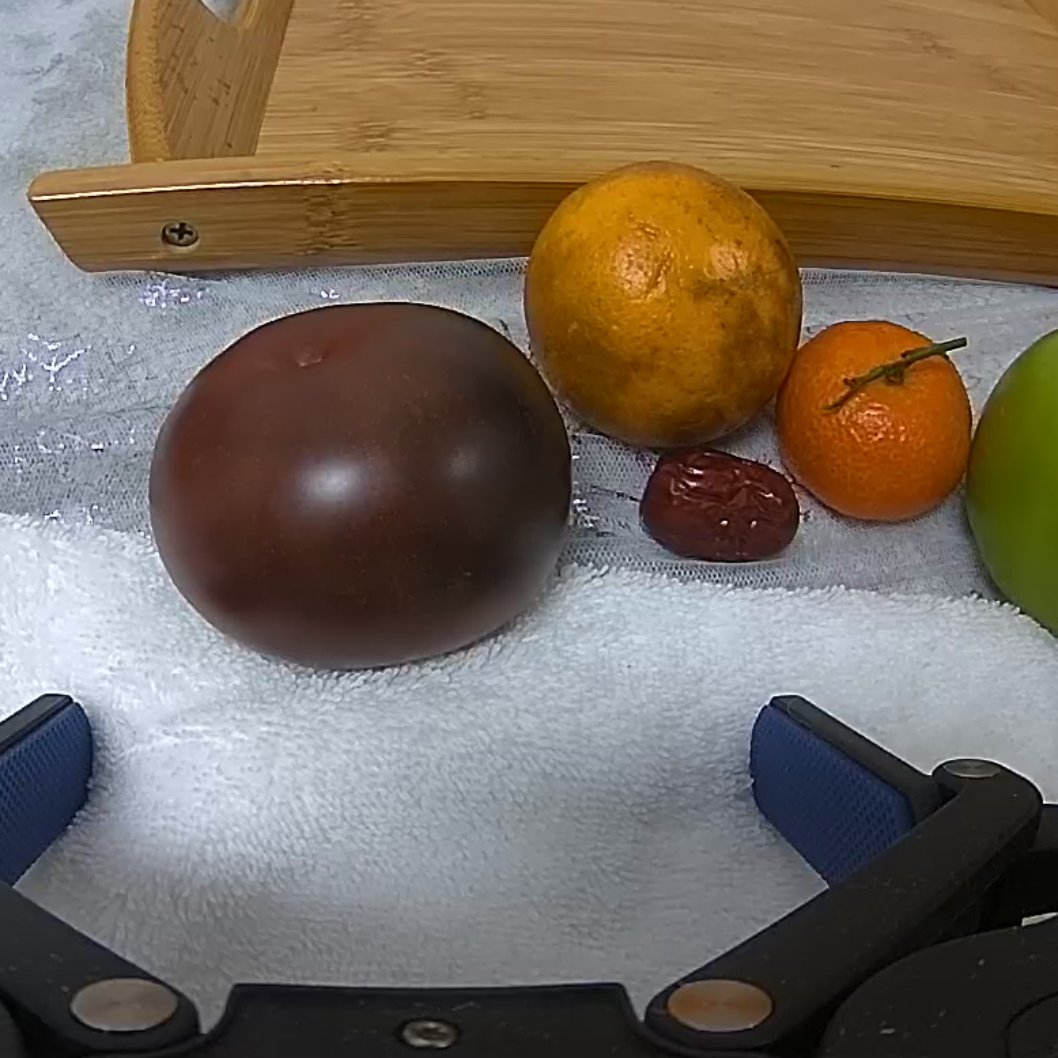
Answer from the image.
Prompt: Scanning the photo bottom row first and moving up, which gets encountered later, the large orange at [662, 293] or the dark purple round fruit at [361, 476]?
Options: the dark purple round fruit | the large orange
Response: the large orange

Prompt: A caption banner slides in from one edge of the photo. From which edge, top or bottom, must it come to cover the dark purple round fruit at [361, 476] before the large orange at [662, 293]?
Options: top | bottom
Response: bottom

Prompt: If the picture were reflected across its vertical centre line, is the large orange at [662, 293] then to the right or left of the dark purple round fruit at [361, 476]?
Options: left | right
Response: left

